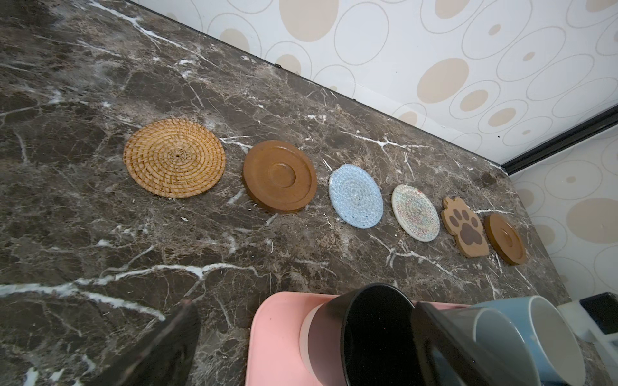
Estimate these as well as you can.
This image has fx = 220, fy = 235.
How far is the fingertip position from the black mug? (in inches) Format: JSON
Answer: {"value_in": 5.6}
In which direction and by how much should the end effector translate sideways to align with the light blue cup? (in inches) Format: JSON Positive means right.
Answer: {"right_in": 9.8}
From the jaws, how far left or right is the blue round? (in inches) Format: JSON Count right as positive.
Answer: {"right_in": 3.3}
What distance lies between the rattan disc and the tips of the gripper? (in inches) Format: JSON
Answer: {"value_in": 9.9}
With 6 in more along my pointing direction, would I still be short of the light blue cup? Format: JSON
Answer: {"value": false}
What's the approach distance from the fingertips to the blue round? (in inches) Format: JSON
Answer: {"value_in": 10.1}
